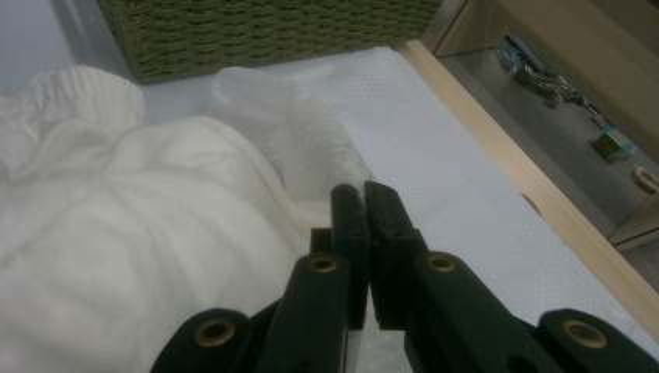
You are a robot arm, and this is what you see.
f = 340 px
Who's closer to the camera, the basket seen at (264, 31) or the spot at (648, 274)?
the basket seen at (264, 31)
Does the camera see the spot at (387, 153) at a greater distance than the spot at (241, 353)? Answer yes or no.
yes
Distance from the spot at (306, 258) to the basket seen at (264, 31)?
302 millimetres
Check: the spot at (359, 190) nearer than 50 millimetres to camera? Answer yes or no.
no
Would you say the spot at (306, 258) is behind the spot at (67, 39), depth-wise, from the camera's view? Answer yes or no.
no
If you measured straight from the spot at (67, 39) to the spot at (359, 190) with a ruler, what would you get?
331 millimetres
